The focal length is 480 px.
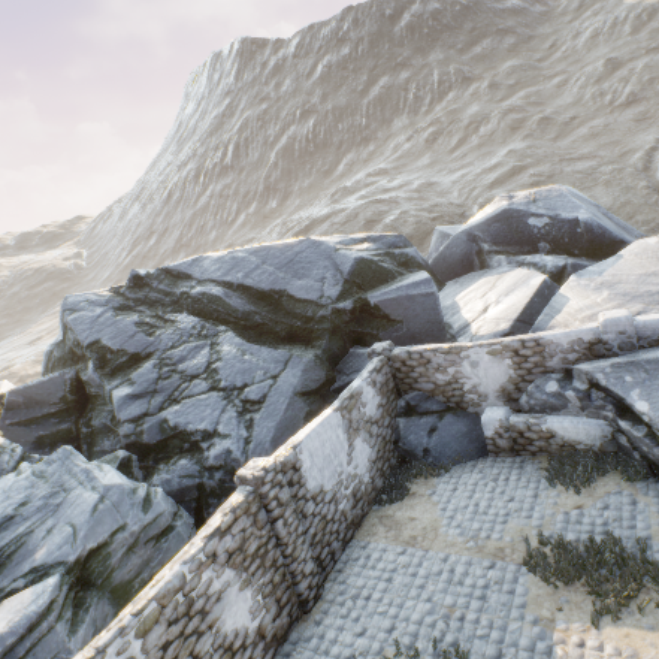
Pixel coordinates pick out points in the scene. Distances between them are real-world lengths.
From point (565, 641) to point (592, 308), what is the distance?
950cm

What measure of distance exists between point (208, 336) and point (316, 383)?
4.29 meters

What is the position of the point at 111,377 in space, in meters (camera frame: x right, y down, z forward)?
(-7.40, 1.56, 16.94)

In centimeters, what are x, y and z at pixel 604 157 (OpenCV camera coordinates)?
(2401, -1504, 3942)

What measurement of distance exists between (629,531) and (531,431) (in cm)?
329

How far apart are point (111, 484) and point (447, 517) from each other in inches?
318

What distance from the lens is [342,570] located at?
11064mm

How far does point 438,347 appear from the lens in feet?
44.7

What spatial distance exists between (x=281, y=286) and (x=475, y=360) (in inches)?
306

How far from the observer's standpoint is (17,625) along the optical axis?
9295 millimetres

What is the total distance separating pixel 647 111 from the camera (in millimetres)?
43941

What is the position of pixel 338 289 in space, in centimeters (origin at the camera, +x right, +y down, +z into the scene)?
(36, -151, 1715)

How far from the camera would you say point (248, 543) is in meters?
9.26

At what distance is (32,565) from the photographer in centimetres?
1071

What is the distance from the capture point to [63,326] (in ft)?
64.3

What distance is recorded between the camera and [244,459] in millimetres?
13187

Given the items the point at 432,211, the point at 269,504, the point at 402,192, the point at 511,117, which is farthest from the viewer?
the point at 511,117

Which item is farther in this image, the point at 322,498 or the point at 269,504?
the point at 322,498

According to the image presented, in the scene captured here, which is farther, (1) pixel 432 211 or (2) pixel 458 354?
(1) pixel 432 211

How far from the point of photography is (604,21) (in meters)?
64.7

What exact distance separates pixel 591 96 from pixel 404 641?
60.7 metres

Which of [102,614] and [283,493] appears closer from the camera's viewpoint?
[283,493]

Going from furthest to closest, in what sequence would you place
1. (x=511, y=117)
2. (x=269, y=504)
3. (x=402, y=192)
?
(x=511, y=117), (x=402, y=192), (x=269, y=504)
